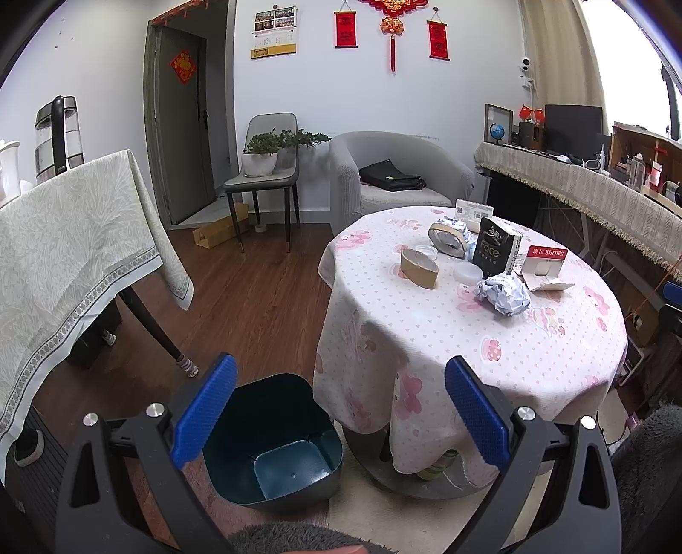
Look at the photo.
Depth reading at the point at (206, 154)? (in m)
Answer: 2.39 meters
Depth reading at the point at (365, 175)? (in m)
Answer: 1.44 meters
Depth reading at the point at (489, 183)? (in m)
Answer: 1.40 meters
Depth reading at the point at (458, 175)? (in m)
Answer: 1.13 meters
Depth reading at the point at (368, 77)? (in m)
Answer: 1.32 meters
